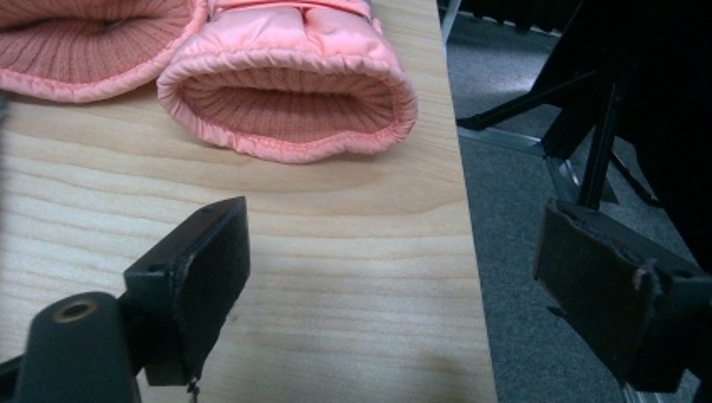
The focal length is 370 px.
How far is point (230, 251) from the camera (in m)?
0.08
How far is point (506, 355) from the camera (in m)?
0.76
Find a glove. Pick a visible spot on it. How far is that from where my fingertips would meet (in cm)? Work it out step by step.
Where the fingertips would meet: pixel (384, 222), depth ≈ 11.2 cm
Glove: pixel (286, 88), depth ≈ 14.1 cm
Forward = object depth - fingertip depth = 14.1 - 11.2 = 2.9 cm
Right of the fingertips ≈ -3.6 cm
Down from the fingertips ≈ -5.0 cm
Straight-line distance = √(forward² + right² + down²) = √(2.9² + (-3.6)² + (-5.0)²) = 6.8 cm
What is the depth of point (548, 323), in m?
0.83
